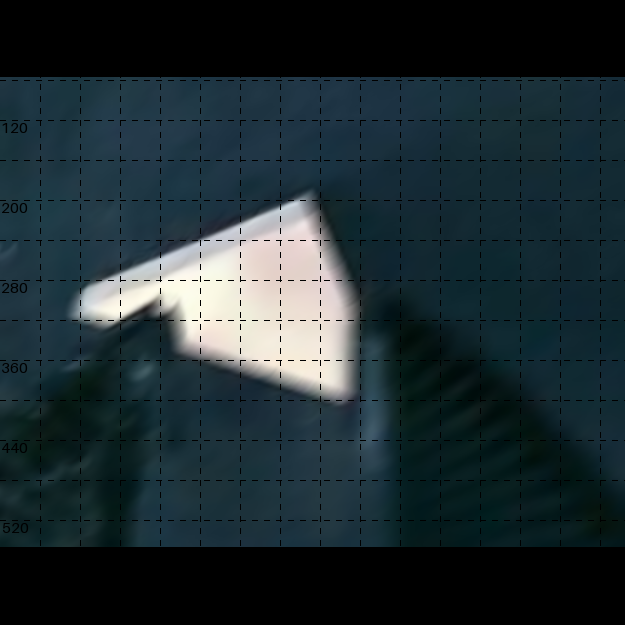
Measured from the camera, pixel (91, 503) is 9.7 cm away.
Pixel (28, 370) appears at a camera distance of 14.9 cm.
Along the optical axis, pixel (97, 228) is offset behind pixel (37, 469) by 4.0 cm.
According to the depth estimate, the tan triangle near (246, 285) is 14.2 cm from the camera.
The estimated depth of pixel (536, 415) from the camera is 11.1 cm.
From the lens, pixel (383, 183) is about 14.1 cm away.
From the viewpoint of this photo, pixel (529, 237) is 14.7 cm away.
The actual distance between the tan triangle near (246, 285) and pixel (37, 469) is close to 4.9 cm.
